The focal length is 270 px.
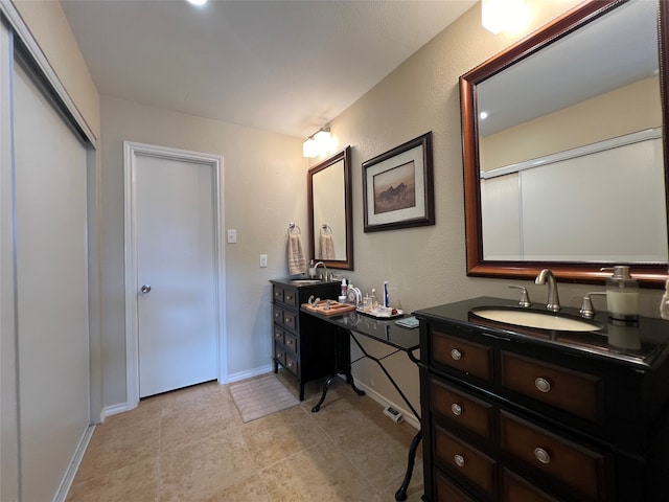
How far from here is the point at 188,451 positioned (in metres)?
1.68

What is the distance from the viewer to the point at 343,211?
244 cm

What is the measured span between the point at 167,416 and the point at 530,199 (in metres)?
2.75

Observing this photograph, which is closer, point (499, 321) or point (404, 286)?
point (499, 321)

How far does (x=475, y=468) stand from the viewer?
0.98 metres

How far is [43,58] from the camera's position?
45.6 inches

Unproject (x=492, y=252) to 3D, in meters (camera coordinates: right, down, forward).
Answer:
(0.81, 0.01, 1.39)

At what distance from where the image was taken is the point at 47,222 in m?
1.32

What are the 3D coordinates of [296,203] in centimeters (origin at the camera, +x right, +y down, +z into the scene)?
(-41, -51, 292)

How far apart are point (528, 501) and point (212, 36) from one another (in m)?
2.51

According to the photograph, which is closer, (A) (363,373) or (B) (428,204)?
(B) (428,204)

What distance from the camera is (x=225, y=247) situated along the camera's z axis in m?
2.55

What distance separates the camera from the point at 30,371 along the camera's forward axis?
1.12 metres

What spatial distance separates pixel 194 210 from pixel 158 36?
4.31 feet

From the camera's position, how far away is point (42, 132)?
1.27 m

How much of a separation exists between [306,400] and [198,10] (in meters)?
2.64

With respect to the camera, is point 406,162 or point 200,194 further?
point 200,194

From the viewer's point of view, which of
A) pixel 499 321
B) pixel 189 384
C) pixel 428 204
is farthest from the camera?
pixel 189 384

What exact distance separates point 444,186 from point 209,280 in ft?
7.17

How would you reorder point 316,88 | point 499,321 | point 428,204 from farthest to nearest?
point 316,88 → point 428,204 → point 499,321

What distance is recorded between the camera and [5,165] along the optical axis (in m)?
0.89

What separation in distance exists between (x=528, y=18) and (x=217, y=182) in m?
2.39

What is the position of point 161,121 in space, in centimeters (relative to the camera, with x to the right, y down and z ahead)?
(-148, -110, 231)
